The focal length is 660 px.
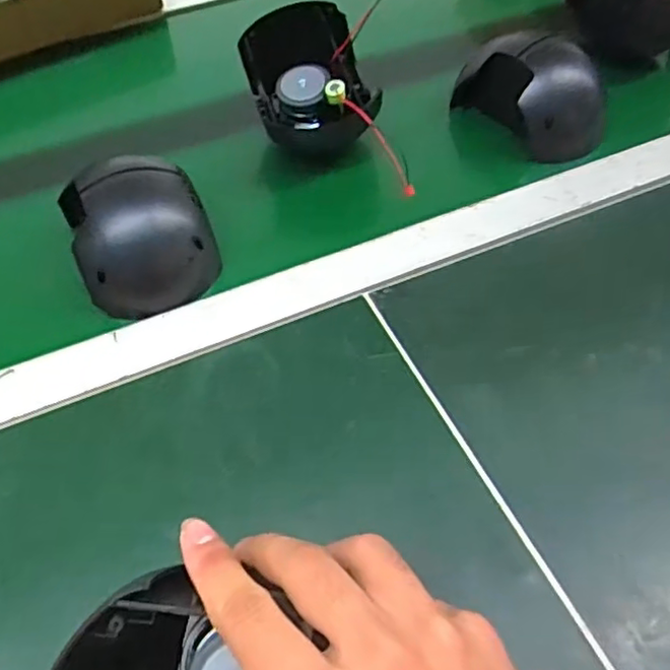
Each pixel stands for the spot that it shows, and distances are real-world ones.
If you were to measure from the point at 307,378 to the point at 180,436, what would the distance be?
8.2 cm

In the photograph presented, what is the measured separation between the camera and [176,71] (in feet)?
2.410

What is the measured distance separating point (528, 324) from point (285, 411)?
0.557 ft

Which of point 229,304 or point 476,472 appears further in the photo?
point 229,304

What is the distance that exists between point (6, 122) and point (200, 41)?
8.80 inches

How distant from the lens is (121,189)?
1.435 feet

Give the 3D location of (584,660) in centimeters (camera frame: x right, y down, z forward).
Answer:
(11.3, 14.8, 30.0)

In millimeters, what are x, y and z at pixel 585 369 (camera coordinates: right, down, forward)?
(158, 21, 416)

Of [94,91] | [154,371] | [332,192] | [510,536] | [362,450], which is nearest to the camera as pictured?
[510,536]

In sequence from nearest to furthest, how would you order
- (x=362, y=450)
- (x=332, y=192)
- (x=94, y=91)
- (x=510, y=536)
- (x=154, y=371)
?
(x=510, y=536) → (x=362, y=450) → (x=154, y=371) → (x=332, y=192) → (x=94, y=91)

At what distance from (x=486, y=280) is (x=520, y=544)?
186mm

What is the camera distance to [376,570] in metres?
0.245

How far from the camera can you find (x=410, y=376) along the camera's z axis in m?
0.402

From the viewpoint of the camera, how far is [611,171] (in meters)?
0.516

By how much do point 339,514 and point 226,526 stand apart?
6.0 cm

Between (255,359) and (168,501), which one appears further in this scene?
(255,359)

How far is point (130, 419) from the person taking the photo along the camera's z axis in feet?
1.273

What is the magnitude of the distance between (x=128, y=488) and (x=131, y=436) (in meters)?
0.032

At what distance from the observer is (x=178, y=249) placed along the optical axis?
438 millimetres

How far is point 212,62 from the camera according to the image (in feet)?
2.419

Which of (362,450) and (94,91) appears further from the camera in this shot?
(94,91)

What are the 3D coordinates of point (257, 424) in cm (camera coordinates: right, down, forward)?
(-4.5, 5.2, 38.3)

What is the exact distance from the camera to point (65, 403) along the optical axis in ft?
1.305
